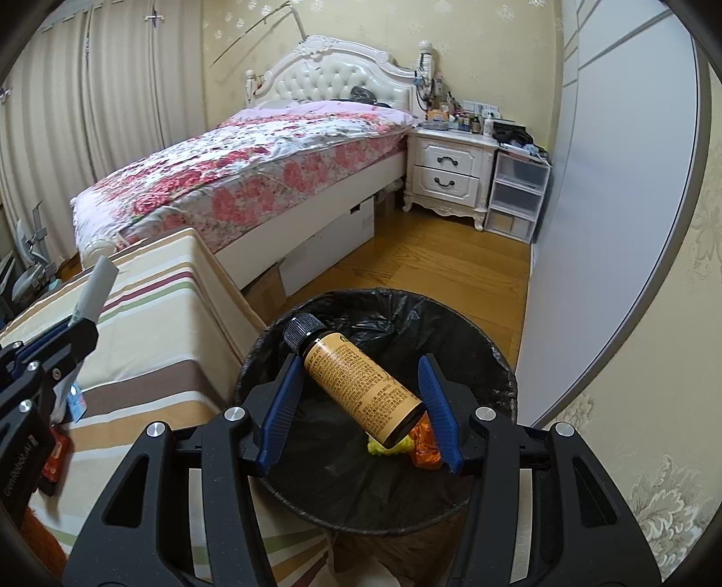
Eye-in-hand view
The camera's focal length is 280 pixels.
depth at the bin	11.2 in
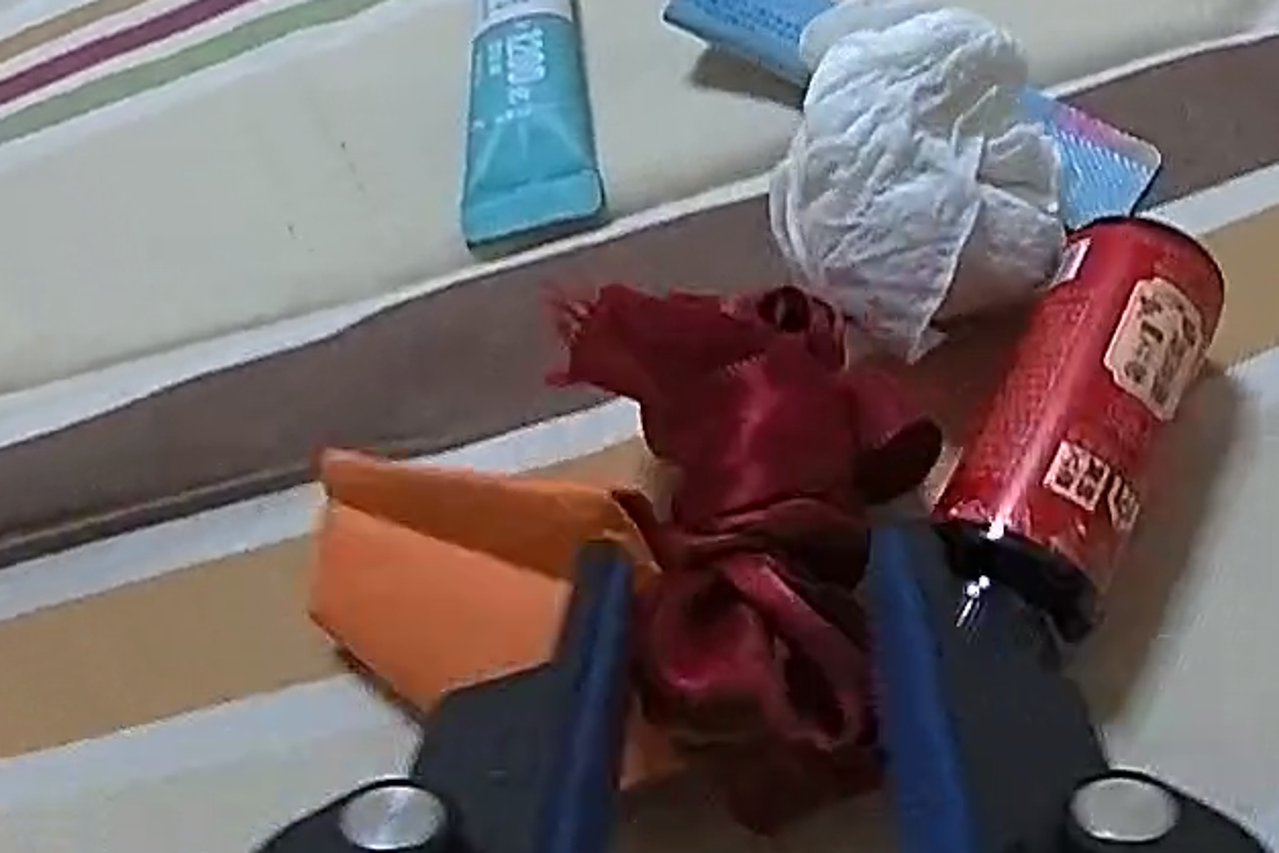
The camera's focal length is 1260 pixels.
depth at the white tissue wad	6.4 in
